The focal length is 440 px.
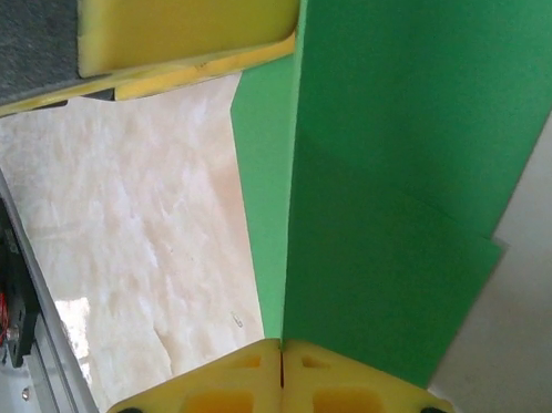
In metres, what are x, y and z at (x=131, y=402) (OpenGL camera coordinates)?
(-0.022, -0.030, -0.067)

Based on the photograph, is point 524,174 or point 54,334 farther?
point 54,334

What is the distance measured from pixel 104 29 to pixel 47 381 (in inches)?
13.25

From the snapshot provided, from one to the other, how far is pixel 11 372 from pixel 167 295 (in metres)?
0.31

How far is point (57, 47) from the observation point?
0.202 feet

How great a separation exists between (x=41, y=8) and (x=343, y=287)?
78 millimetres

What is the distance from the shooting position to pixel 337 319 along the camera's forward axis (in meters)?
0.10

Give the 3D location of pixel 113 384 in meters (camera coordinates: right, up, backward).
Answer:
(-0.085, -0.094, -0.229)

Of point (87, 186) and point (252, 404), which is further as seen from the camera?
point (87, 186)

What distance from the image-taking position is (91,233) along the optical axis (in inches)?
10.23

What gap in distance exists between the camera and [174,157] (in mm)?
187

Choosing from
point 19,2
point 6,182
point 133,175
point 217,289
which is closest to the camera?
point 19,2

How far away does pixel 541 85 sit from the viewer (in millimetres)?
81

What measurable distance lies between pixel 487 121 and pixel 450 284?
0.114 feet

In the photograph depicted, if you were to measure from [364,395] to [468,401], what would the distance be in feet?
0.11

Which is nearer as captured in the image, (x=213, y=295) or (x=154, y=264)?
(x=213, y=295)

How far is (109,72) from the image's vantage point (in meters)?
0.06

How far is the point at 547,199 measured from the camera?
0.08 metres

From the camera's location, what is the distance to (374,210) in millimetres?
98

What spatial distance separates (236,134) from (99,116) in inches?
5.50

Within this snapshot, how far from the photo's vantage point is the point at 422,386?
0.10 meters

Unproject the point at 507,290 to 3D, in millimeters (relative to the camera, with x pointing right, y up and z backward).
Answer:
(46, -17, -86)

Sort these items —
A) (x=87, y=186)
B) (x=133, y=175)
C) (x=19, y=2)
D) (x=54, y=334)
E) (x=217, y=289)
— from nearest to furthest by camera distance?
(x=19, y=2) → (x=217, y=289) → (x=133, y=175) → (x=87, y=186) → (x=54, y=334)
